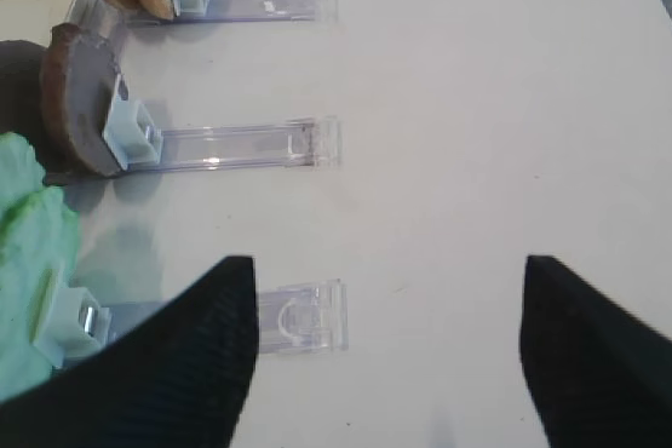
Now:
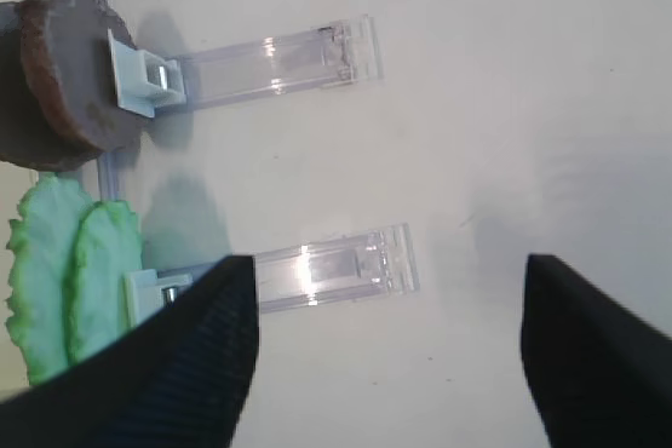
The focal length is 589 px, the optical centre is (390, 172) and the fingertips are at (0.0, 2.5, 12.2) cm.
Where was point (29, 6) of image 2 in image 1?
[67, 25]
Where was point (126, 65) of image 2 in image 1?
[120, 110]
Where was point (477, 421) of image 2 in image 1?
out of view
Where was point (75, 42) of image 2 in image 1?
[88, 71]
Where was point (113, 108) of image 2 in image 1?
[97, 134]
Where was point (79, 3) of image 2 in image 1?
[101, 50]
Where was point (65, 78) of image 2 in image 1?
[73, 81]
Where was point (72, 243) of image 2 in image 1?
[20, 199]
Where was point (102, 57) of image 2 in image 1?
[103, 96]
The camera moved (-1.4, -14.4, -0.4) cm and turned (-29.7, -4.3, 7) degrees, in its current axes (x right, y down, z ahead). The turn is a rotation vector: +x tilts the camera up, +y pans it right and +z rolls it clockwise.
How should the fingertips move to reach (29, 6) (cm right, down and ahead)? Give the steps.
In image 1: (67, 25)
Lens distortion: small
Without the rotation = (67, 25) rotated by (29.7, 4.3, -7) degrees = (-5, -314)
Shift in y = -314 − 6 = -320 px
Pixels from centre = -314 − 172 = -486 px
Depth = (focal length × move down − pixels from centre × move ahead) / shift = (589 × (-14.4) − (-486) × (-0.4)) / (-320) = (-8481.6 − 194.4) / (-320) = -8676 / (-320) = 27.1 cm
Right of the camera ≈ -16.4 cm
Down from the camera ≈ -7.6 cm
Offset = (right, down, depth) − fingertips = (-16.4, -7.6, 27.1) − (0.0, 2.5, 12.2) = (-16.4, -10.1, 14.9) cm
If I closed now, would that point be between the fingertips? no
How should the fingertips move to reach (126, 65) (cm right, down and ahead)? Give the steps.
In image 1: (120, 110)
Lens distortion: small
Without the rotation = (120, 110) rotated by (29.7, 4.3, -7) degrees = (98, -200)
Shift in y = -200 − 65 = -265 px
Pixels from centre = -200 − 172 = -372 px
Depth = (focal length × move down − pixels from centre × move ahead) / shift = (589 × (-14.4) − (-372) × (-0.4)) / (-265) = (-8481.6 − 148.8) / (-265) = -8630.4 / (-265) = 32.6 cm
Right of the camera = (x − centre x) × depth / focal length = (126 − 390) × 32.6 / 589 = -14.6 cm
Down from the camera = (y − centre y) × depth / focal length = (65 − 172) × 32.6 / 589 = -5.9 cm
Offset = (right, down, depth) − fingertips = (-14.6, -5.9, 32.6) − (0.0, 2.5, 12.2) = (-14.6, -8.4, 20.4) cm
If I closed now, would that point be between the fingertips? no
